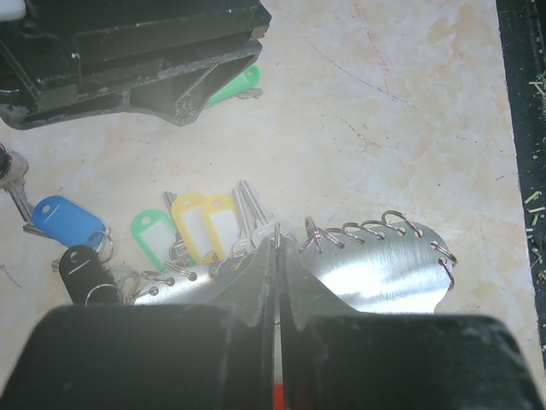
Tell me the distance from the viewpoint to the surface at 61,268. 0.180 meters from the camera.
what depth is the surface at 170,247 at The surface at 170,247 sits about 0.187 meters away.
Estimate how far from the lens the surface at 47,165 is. 0.213 meters or so.
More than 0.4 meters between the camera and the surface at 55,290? No.
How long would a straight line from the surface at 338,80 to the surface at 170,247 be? They're about 0.156 meters apart.
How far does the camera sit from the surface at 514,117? Roughly 0.233 meters.
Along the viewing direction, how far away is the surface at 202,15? It's about 0.109 meters away.
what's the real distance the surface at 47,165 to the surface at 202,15 Around 0.166 meters.
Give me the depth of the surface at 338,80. That's 0.229 meters.
